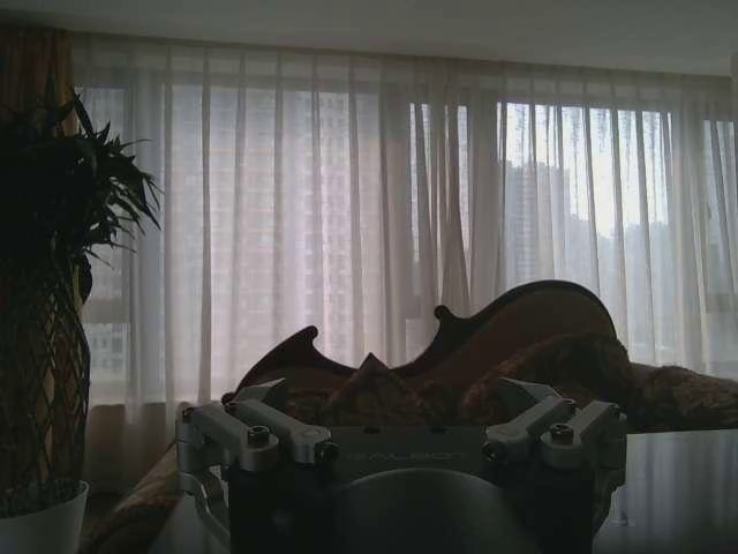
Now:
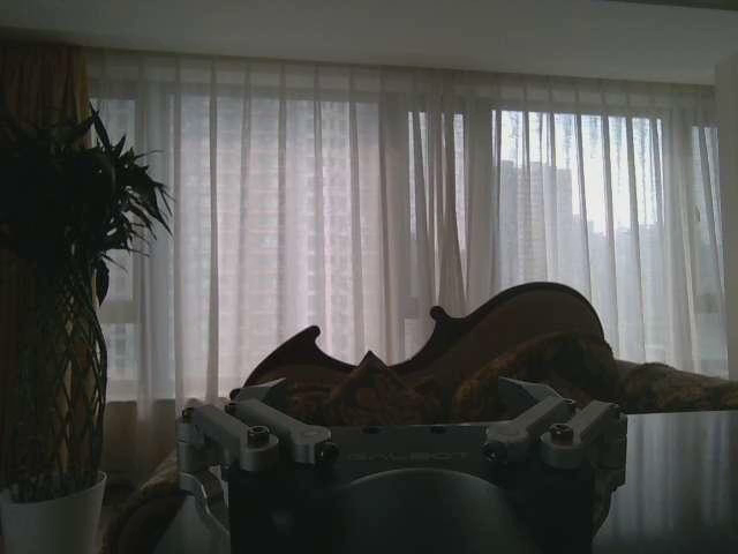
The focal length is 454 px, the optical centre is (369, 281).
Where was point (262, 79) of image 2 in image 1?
[257, 67]
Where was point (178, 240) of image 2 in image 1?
[169, 237]
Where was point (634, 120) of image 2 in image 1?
[644, 113]
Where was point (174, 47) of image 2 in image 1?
[165, 33]
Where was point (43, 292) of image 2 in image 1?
[19, 290]
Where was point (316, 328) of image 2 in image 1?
[314, 328]
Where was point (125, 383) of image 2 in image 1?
[115, 385]
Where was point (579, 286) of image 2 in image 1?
[588, 285]
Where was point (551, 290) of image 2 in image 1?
[561, 289]
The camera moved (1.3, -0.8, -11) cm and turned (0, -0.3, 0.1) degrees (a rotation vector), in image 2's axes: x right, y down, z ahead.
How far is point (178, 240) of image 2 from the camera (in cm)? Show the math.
In image 1: (169, 237)
Lens distortion: small
Without the rotation = (169, 237) rotated by (0, 0.3, -0.1) degrees = (172, 237)
Disparity in x = 172 - 178 = -6 px, too small to triangulate
Depth ≈ 240.4 cm
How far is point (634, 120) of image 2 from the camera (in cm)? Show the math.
In image 1: (644, 113)
Lens distortion: small
Without the rotation = (644, 113) rotated by (0, 0.3, -0.1) degrees = (647, 112)
Disparity in x = 647 - 634 = 13 px
Pixels from centre = 647 - 369 = 278 px
Depth = (focal length · move right - pixels from centre · move ahead) / disparity = (454 · 1.3 - 278 · (-11)) / 13 = (590.2 - (-3058)) / 13 = 3648.2 / 13 = 280.6 cm
